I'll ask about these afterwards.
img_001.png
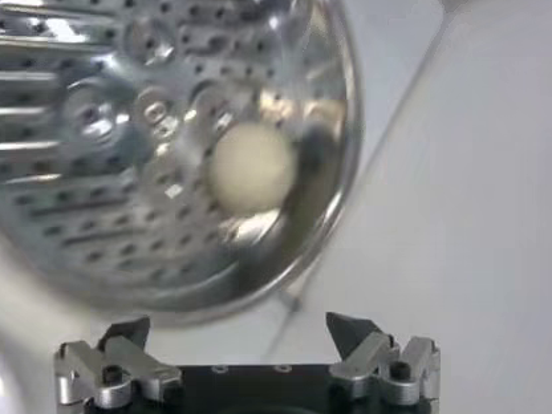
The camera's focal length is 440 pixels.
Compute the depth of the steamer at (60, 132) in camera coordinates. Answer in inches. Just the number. 11
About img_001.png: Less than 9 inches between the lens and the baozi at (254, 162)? No.
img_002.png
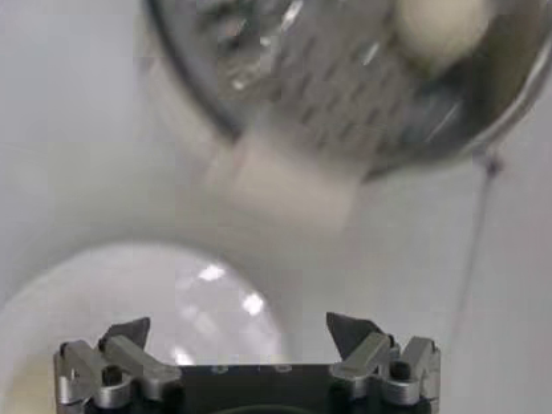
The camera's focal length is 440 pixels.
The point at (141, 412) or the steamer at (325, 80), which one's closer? point at (141, 412)
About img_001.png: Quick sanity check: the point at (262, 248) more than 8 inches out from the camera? Yes.
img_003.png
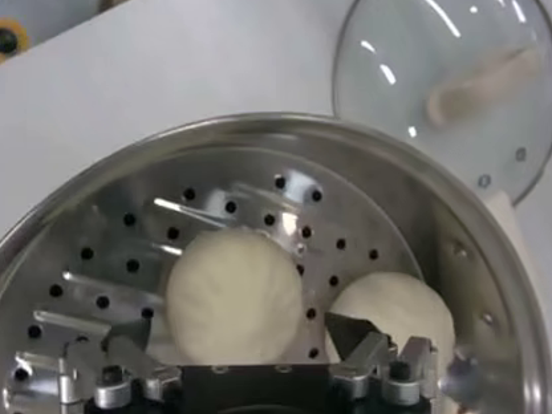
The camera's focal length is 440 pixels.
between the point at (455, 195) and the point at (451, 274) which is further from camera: point at (451, 274)
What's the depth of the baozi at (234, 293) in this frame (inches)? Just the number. 9
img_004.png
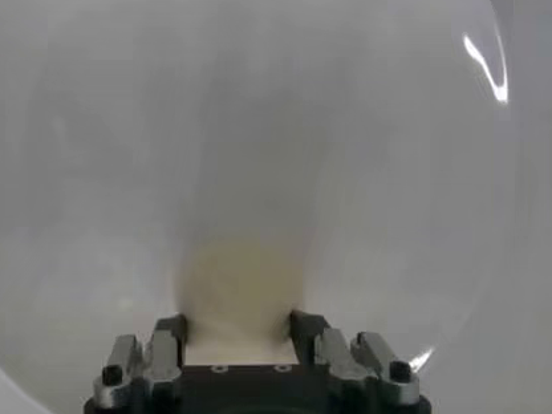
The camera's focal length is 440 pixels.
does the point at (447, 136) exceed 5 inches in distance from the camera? Yes.
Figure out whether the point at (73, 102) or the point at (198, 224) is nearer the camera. point at (73, 102)
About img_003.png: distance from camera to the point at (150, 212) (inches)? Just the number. 9
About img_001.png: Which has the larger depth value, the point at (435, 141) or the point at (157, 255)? point at (435, 141)
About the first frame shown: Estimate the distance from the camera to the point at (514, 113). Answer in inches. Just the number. 23
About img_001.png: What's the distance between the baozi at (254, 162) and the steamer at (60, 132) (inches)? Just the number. 6
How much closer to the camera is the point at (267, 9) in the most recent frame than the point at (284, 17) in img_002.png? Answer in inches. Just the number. 4
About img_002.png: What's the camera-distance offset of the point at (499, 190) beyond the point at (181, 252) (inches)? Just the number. 7
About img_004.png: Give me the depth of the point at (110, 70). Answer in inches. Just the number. 8
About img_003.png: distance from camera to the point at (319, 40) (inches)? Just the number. 17
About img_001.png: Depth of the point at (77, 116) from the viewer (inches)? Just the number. 12
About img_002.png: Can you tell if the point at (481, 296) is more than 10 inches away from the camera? Yes.
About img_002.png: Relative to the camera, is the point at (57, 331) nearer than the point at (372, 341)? No.
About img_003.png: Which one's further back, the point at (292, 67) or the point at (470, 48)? point at (470, 48)
